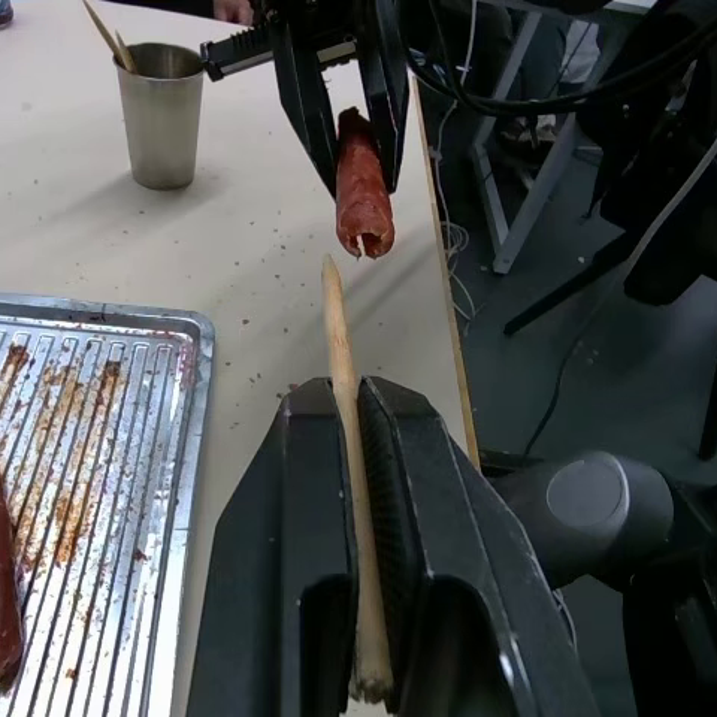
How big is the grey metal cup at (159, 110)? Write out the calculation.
Real span ≈ 9.6 cm
Edges: (159, 44), (159, 188)
Span in the image = 188 - 44 = 144 px
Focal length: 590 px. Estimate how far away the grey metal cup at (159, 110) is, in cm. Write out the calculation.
Depth = focal length · real span / span in the image = 590 · 9.6 / 144 = 39.3 cm
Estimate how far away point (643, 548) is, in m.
0.389
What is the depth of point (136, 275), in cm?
36.9
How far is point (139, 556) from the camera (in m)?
0.242
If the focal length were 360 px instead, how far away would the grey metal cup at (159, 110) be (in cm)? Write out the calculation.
Depth = focal length · real span / span in the image = 360 · 9.6 / 144 = 24.0 cm
